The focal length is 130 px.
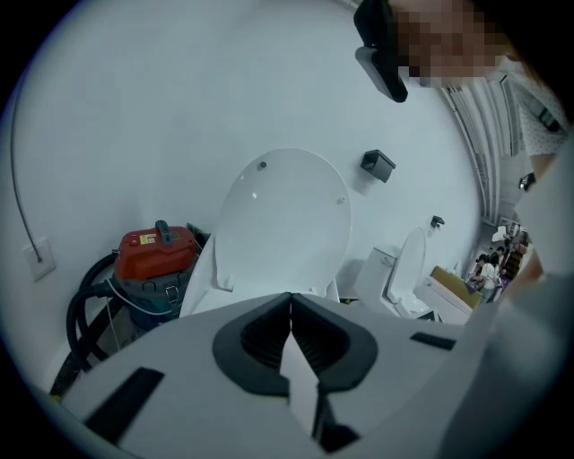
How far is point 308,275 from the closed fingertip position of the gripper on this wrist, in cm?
30.2

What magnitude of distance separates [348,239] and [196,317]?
0.418 meters

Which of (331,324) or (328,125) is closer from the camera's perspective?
(331,324)

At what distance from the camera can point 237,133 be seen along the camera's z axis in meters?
0.545

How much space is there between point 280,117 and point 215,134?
1.060ft

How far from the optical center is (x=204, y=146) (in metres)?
0.535

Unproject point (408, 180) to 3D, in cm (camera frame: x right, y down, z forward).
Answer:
(88.8, -35.9, 78.5)

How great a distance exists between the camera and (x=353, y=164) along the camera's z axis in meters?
0.688

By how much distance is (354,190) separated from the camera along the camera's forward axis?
0.739 meters

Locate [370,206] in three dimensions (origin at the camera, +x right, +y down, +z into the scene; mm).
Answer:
(525, -142, 790)

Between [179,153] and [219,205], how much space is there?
34.4 centimetres

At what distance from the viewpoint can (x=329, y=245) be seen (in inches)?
15.80

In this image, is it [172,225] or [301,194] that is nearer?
[301,194]

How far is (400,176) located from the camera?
0.762m

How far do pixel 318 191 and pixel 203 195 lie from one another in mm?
564

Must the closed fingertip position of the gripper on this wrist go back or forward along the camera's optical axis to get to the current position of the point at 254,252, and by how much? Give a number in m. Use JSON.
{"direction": "forward", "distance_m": 0.236}

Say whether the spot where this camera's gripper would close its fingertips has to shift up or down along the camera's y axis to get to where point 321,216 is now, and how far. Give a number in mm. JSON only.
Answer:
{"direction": "up", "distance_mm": 90}

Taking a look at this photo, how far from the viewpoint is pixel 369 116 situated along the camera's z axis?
23.81 inches

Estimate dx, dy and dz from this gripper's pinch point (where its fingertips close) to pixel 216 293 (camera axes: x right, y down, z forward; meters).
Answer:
(-0.173, 0.094, 0.159)

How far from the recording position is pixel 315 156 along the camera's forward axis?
1.178ft

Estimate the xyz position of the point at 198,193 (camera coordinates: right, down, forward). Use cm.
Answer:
(-45.3, -17.8, 59.4)

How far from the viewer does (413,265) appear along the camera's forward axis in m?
0.633

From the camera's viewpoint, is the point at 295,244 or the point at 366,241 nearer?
the point at 295,244

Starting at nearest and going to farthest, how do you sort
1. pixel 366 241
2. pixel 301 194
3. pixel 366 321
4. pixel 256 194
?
1. pixel 366 321
2. pixel 256 194
3. pixel 301 194
4. pixel 366 241

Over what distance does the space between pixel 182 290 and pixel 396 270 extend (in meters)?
0.933

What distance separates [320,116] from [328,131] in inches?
3.62

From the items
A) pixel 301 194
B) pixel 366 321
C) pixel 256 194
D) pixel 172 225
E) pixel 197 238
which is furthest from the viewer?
pixel 172 225
